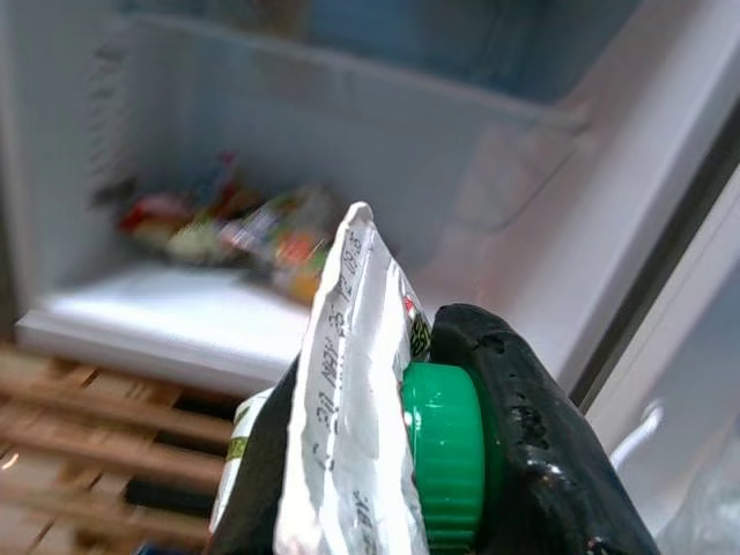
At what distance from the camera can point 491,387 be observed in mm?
67

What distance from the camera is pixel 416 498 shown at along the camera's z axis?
0.060 meters

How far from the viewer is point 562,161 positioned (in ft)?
1.215

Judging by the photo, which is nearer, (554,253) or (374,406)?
(374,406)

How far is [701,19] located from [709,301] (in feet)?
0.508

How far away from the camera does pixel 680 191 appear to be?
25.6cm

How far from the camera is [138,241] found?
0.398 meters

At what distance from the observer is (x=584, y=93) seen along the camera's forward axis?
1.172ft

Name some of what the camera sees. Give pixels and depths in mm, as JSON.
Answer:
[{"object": "silvery pouch", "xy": [346, 347], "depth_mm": 69}, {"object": "green screw cap", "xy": [445, 444], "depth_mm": 65}]

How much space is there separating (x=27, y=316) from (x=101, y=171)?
116 millimetres

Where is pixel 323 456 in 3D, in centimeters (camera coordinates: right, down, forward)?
(-0.6, 2.2, 5.6)

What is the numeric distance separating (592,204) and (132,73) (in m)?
0.356

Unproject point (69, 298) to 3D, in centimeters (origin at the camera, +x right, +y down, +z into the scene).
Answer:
(-21.6, 1.8, 33.4)

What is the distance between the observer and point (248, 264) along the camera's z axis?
40.7 cm

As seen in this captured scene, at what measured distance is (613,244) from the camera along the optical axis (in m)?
0.290

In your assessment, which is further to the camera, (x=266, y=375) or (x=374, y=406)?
(x=266, y=375)

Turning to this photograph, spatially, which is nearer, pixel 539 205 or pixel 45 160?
pixel 45 160

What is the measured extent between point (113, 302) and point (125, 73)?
0.173 m
